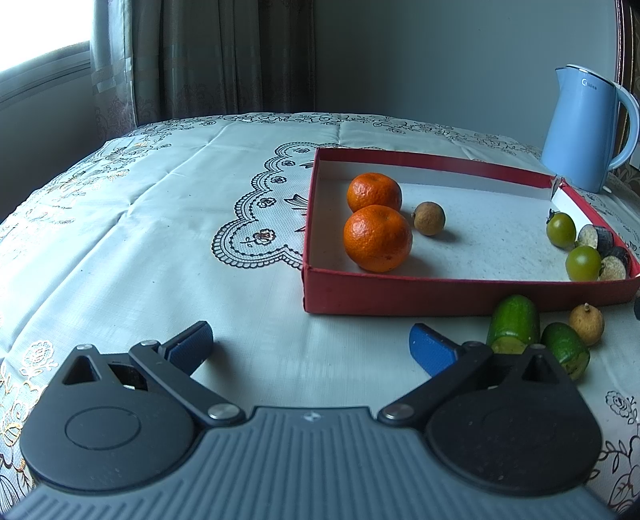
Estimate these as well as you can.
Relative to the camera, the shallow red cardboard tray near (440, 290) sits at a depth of 14.6 cm.
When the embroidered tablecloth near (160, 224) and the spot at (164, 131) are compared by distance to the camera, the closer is the embroidered tablecloth near (160, 224).
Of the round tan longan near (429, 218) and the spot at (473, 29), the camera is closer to the round tan longan near (429, 218).
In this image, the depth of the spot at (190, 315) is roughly 16.4 cm.
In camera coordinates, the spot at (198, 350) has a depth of 12.3 cm.
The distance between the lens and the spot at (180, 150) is 40.7 cm.
